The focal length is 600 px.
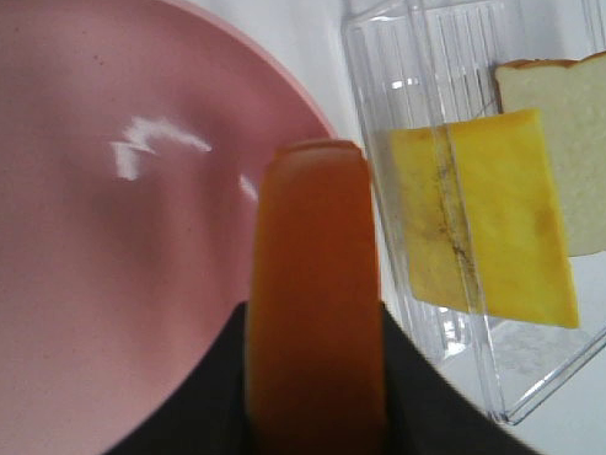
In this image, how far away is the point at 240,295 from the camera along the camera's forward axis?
0.736ft

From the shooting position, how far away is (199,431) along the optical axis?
0.08m

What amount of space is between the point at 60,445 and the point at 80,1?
0.430 feet

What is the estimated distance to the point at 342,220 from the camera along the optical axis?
8.8 cm

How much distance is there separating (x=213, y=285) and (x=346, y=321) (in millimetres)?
140

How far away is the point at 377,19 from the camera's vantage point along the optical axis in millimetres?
271

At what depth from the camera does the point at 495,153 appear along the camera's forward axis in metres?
0.22

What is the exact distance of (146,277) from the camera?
203 millimetres

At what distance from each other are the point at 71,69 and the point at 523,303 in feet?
0.58

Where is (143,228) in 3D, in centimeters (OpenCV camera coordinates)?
(-5.3, 0.0, 20.2)

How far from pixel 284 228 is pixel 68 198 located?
4.76 inches

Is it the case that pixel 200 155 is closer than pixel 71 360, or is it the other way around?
pixel 71 360

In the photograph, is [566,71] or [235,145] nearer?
[235,145]

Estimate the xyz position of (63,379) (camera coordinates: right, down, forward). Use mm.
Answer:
(-72, 45, 188)

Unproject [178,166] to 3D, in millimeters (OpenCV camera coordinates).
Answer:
(-43, -21, 208)

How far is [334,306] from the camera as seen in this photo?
0.08 m

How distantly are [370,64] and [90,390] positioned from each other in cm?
17.5

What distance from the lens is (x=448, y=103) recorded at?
30.1cm

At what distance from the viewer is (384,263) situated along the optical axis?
0.28m

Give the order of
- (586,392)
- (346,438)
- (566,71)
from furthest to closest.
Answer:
1. (586,392)
2. (566,71)
3. (346,438)

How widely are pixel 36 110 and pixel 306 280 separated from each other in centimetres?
13.1

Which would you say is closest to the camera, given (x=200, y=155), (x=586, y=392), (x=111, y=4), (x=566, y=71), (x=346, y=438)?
(x=346, y=438)

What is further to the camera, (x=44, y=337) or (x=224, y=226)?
(x=224, y=226)
